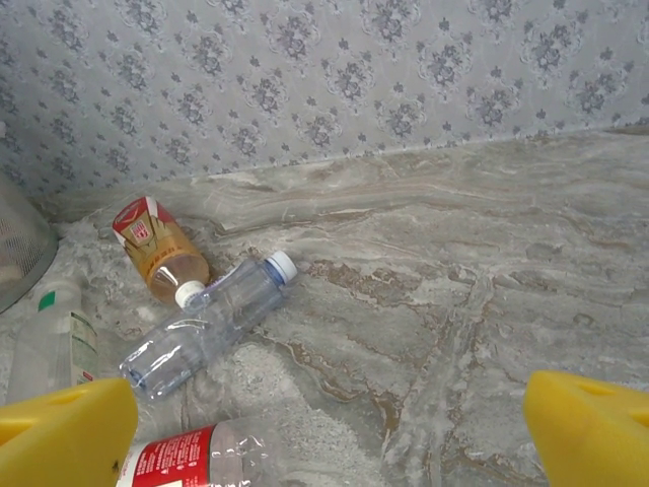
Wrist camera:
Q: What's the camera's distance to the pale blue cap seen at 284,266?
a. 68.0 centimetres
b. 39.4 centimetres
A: b
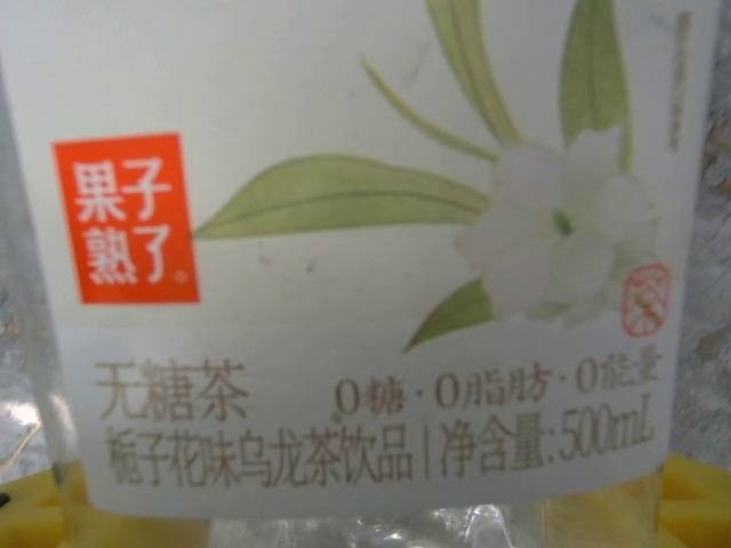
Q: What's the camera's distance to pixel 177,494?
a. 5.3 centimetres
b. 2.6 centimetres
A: a
